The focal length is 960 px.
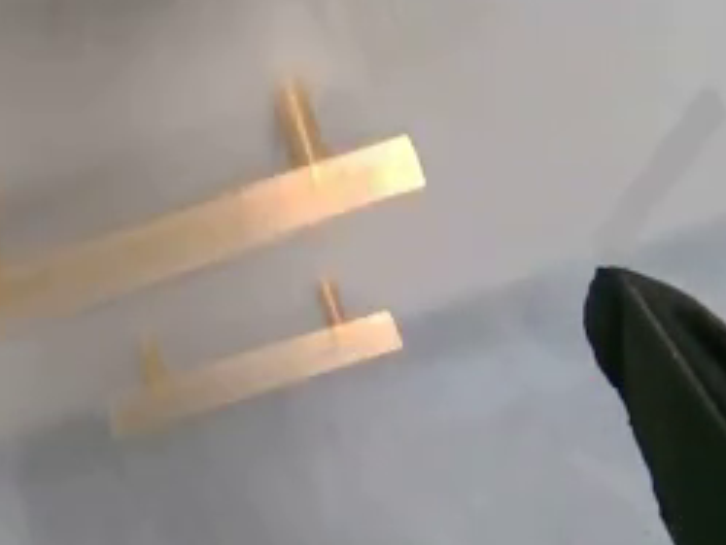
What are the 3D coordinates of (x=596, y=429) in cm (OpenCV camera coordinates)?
(15.1, 10.6, 67.7)

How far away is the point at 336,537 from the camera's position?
2.186 feet

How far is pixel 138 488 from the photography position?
0.67 m

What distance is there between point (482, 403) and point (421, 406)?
0.133 ft

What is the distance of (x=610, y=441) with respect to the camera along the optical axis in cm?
67.6

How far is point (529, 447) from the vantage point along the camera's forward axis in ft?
2.21

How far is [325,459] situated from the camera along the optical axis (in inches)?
26.32

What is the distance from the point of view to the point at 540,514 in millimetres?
674

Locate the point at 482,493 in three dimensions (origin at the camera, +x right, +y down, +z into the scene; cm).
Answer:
(7.8, 15.1, 67.2)

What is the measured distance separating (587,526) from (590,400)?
0.09 m

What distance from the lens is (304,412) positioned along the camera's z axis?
26.41 inches

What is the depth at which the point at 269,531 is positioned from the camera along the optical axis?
664mm

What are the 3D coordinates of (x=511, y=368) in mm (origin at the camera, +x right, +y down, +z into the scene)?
(97, 66, 677)

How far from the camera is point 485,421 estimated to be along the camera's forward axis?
0.67m
